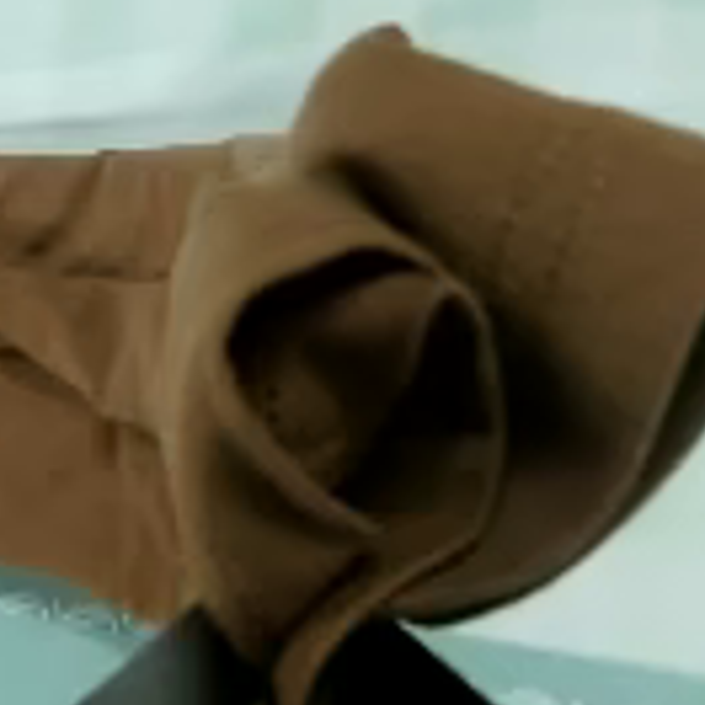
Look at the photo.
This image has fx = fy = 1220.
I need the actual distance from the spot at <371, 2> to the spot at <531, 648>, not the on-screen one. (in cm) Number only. 21.8
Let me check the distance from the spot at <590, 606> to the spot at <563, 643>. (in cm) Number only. 1.5
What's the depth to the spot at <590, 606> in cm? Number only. 37.9
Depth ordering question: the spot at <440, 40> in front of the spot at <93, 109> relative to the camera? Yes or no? Yes.
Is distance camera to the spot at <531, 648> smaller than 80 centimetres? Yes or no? Yes.
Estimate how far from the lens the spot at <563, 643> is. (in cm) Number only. 38.2
